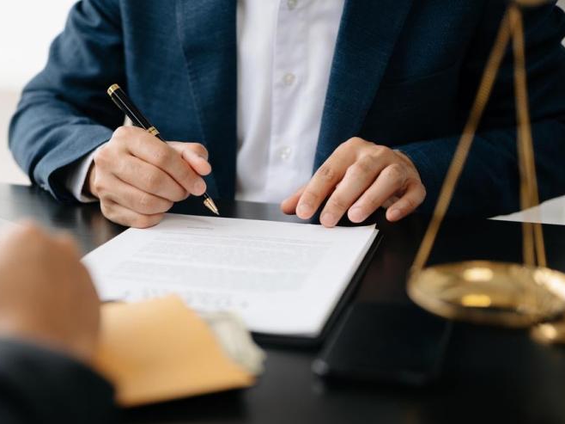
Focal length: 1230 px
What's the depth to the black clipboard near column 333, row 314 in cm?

About 82.6 centimetres.

